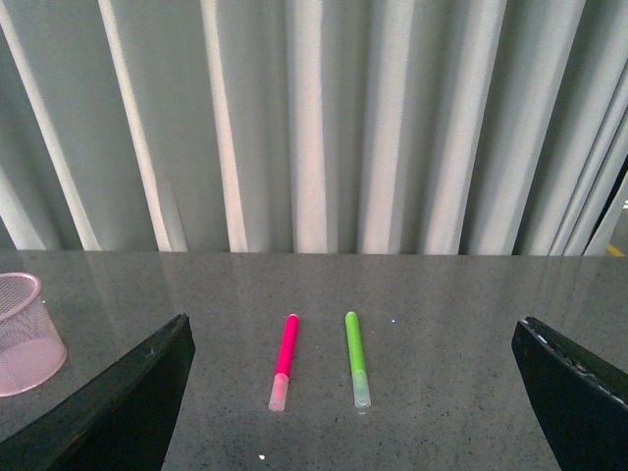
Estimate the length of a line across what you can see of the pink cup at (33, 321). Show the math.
Real span ≈ 11.8 cm
Endpoints: (33, 276), (33, 387)
Span in the image = 387 − 276 = 111 px
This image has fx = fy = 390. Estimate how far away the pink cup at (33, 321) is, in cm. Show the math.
Depth = focal length × real span ÷ span in the image = 390 × 11.8 ÷ 111 = 41.5 cm
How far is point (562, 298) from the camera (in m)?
0.55
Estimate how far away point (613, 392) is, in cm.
7.0
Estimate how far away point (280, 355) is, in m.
0.44
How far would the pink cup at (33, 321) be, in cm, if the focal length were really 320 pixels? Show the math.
Depth = focal length × real span ÷ span in the image = 320 × 11.8 ÷ 111 = 34.0 cm
